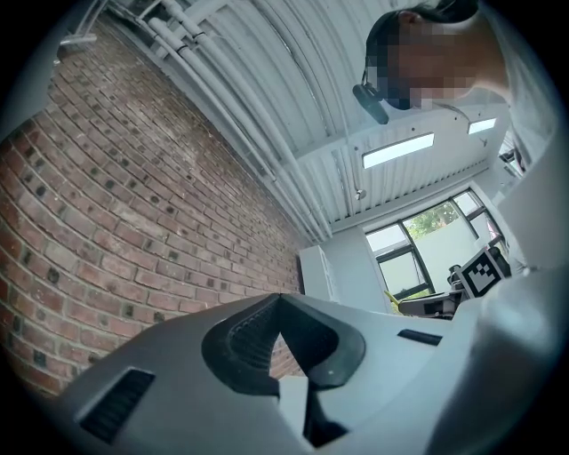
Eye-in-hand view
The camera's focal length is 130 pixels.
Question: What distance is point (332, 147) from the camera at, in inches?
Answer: 54.8in

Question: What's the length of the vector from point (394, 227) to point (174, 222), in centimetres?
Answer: 384.2cm

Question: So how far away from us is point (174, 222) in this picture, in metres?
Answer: 0.480m

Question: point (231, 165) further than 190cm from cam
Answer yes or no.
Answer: no

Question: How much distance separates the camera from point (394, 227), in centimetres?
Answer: 270.3cm

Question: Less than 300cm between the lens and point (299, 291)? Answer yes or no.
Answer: yes

